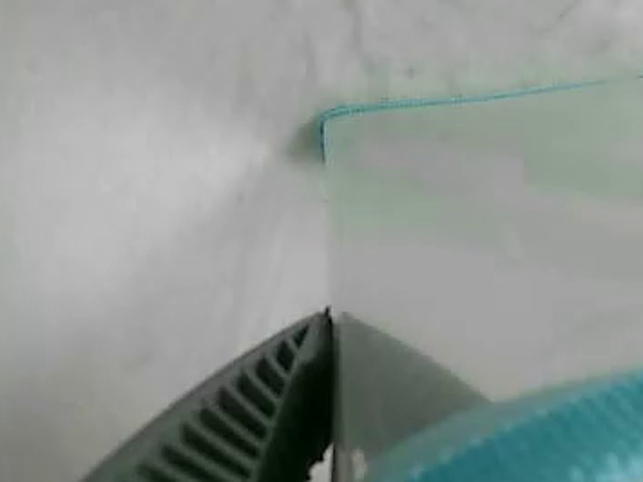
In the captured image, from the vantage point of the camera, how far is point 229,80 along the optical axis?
0.266m

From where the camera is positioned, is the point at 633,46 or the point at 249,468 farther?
the point at 633,46

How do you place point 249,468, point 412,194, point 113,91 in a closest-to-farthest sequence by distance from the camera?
point 249,468 → point 412,194 → point 113,91

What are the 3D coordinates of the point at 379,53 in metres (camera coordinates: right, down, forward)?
(0.019, -0.061, 0.261)

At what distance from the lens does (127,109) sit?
0.885 feet

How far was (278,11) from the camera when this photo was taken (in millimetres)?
262

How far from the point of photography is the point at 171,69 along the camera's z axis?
0.876ft

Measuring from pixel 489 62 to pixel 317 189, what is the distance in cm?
7.0

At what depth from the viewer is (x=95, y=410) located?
28.3 cm

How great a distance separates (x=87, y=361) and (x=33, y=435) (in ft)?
0.101

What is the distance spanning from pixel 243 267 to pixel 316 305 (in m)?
0.027

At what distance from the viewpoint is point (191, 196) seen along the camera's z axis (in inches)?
10.69

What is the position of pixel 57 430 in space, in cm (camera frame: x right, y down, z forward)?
(-8.7, 6.2, 28.5)

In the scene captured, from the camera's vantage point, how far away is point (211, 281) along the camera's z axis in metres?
0.275

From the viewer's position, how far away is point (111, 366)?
0.281 m

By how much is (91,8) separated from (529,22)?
0.142 m

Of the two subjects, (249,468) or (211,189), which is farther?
(211,189)
